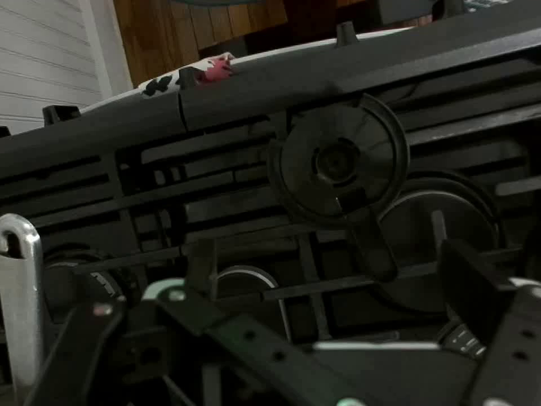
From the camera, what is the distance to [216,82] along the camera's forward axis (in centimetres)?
33.0

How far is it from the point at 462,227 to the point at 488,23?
5.99 inches

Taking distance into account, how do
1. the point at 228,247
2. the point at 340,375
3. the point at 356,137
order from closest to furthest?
1. the point at 340,375
2. the point at 356,137
3. the point at 228,247

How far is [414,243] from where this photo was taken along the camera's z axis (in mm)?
337

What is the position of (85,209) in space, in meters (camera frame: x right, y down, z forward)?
(-0.165, 0.006, 0.363)

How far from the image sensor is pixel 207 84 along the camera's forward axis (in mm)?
332

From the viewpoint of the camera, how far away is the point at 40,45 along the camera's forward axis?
3.104ft

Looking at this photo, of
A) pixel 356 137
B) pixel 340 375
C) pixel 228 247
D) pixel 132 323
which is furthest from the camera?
pixel 228 247

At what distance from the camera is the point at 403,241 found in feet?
1.113

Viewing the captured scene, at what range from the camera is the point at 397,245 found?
34.0 cm

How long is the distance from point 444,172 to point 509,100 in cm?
7.1

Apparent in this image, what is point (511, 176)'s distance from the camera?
345 mm

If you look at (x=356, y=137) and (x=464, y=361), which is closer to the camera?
(x=464, y=361)

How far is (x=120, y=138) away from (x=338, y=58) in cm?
18.5

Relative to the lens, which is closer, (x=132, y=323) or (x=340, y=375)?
(x=340, y=375)

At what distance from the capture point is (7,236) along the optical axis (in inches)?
9.59

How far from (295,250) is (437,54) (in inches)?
7.38

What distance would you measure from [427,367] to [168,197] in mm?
307

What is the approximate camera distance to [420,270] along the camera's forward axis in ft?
1.040

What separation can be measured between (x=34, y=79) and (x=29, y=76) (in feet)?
0.052

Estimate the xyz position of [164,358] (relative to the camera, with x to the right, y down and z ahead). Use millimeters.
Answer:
(-30, 44, 114)

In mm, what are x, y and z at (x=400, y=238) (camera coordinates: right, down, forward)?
(105, 29, 340)

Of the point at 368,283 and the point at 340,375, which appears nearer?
the point at 340,375
